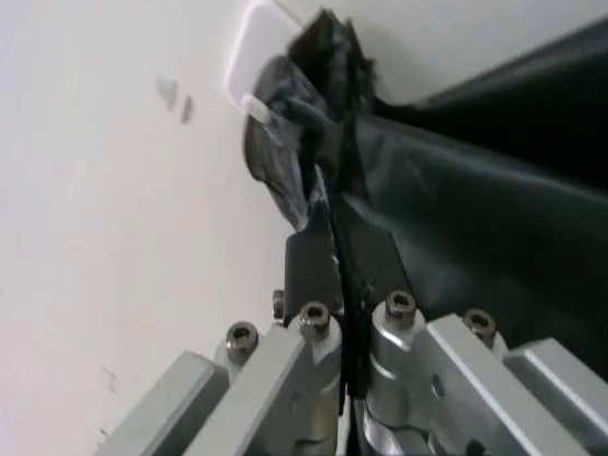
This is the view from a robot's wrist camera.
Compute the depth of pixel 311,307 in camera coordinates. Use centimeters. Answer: about 8.8 cm
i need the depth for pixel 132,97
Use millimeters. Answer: about 235 mm
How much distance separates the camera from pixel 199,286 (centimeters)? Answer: about 28.0 cm
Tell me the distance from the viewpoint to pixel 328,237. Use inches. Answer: about 4.6 in
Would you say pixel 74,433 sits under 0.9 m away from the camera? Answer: yep
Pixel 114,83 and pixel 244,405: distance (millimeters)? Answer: about 228 mm
